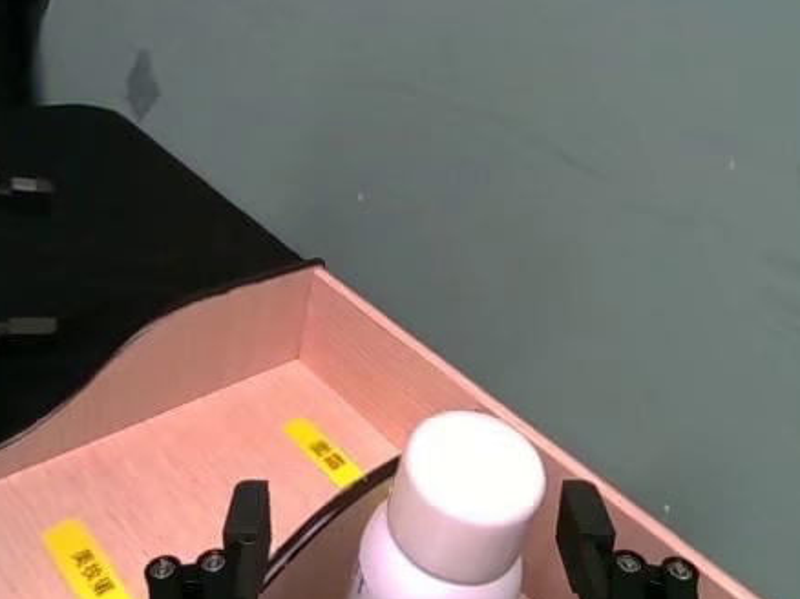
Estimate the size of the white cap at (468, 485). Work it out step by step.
Physical span ≈ 4.0 cm
Endpoints: (433, 575), (495, 418)
Span in pixels = √((495 - 433)² + (575 - 418)²) = 169 px
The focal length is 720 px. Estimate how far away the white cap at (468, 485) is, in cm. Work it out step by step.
Depth = focal length · physical span / span in pixels = 720 · 4.0 / 169 = 17.0 cm
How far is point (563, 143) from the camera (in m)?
0.411
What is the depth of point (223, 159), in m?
0.671
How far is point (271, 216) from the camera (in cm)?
64.0
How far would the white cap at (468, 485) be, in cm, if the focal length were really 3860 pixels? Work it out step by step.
Depth = focal length · physical span / span in pixels = 3860 · 4.0 / 169 = 91.4 cm
